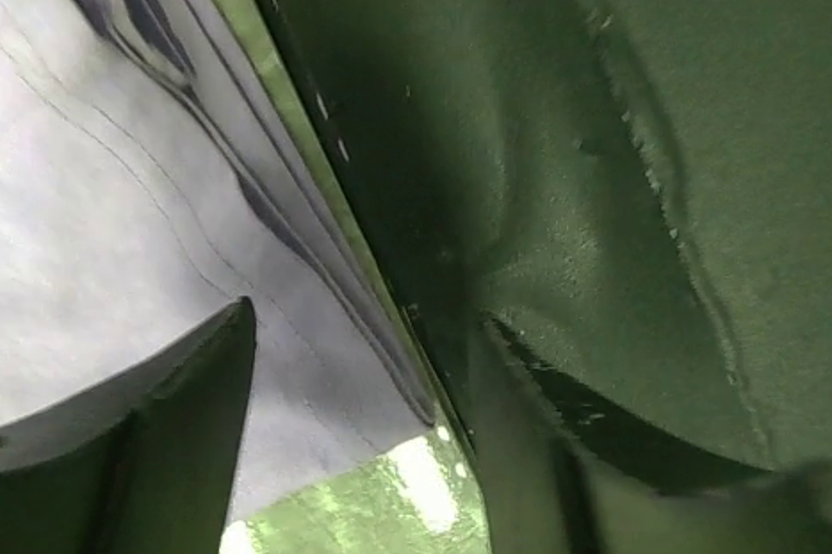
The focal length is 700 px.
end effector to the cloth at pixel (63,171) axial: 3.7 cm
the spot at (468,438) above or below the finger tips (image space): Below
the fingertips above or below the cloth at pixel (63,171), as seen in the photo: Below
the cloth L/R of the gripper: Left
